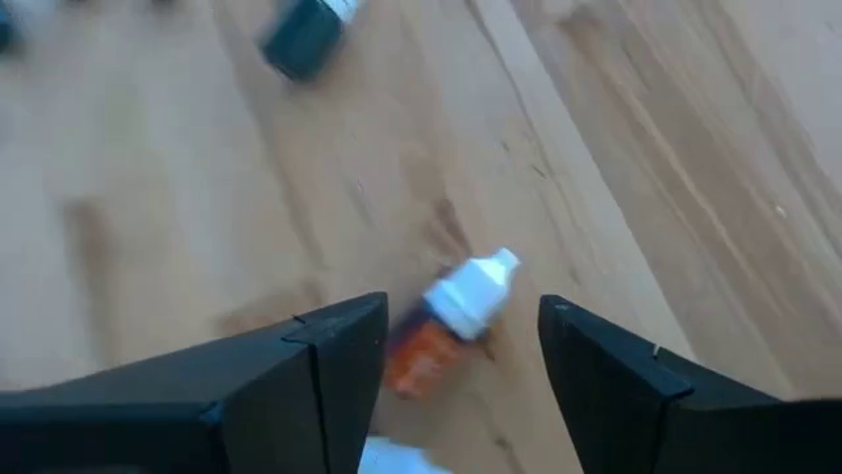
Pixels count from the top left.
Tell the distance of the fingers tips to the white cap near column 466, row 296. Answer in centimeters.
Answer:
0.4
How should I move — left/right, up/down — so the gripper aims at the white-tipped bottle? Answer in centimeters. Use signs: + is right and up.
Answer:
[-0.5, -0.2]
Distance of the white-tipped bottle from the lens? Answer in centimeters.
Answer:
11.0
